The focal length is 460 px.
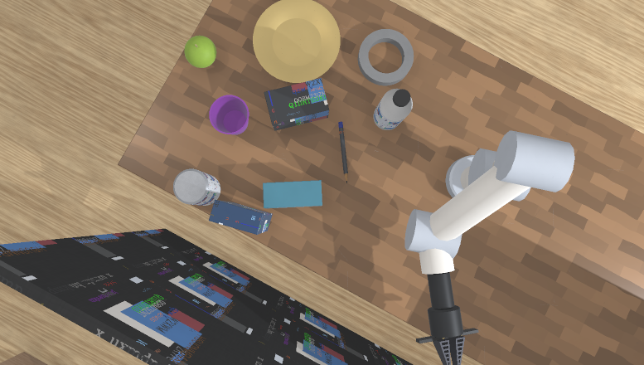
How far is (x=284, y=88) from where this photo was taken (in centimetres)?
91.8

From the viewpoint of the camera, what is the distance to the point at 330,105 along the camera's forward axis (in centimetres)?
99.3

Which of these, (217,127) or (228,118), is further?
(228,118)

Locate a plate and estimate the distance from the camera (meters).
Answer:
(296, 40), 0.997 meters

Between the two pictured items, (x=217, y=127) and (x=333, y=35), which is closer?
(x=217, y=127)

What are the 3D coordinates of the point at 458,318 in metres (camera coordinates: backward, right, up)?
(-0.844, 0.247, -0.246)

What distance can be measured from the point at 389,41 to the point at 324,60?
146 mm

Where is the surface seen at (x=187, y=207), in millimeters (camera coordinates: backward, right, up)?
(-1605, -466, -88)

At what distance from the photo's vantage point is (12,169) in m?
1.60

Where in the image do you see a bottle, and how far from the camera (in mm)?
(393, 109), 857 mm

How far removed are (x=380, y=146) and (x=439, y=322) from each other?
1.217 ft

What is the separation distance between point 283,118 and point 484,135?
43.2 cm

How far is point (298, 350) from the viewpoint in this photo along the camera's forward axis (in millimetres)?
1049

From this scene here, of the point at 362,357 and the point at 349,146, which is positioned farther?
the point at 362,357

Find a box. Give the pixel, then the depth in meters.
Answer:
(240, 216), 0.782 meters

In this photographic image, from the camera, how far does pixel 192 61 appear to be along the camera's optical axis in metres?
0.95

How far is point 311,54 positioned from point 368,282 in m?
0.50

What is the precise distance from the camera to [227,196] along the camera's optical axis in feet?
3.20

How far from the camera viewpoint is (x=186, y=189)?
85.2 cm

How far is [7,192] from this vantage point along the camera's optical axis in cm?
159.4
